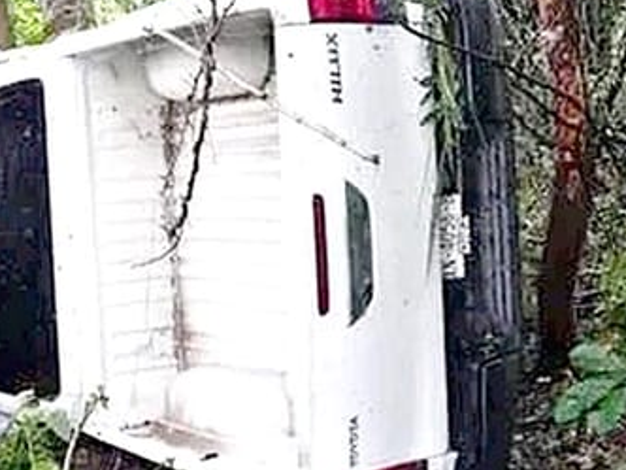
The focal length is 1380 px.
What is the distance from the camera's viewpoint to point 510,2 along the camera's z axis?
4.68 metres

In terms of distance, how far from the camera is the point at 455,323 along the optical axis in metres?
3.47

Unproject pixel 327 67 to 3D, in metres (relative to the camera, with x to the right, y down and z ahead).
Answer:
(0.03, -0.39, 3.25)

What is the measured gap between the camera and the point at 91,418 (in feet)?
13.5

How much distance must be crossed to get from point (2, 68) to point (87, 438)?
48.4 inches

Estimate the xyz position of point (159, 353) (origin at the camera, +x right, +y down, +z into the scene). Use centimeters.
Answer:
(-49, 38, 437)

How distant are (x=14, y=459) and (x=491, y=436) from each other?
3.92ft

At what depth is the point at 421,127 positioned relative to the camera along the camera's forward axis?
337 centimetres

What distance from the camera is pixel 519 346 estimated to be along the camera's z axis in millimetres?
3596

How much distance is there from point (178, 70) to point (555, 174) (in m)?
1.19

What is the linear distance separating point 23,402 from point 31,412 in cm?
52

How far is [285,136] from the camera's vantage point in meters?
3.31

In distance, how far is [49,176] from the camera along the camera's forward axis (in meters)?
4.23

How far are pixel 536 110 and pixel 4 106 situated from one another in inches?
66.1

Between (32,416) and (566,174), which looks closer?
(32,416)

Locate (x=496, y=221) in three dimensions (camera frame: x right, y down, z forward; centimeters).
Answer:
(47, -3, 356)

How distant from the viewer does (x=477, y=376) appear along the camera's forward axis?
11.4ft

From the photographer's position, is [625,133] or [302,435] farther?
[625,133]

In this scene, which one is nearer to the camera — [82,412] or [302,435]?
[302,435]

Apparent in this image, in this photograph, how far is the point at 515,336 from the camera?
3573 mm

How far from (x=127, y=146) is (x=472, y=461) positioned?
154 centimetres
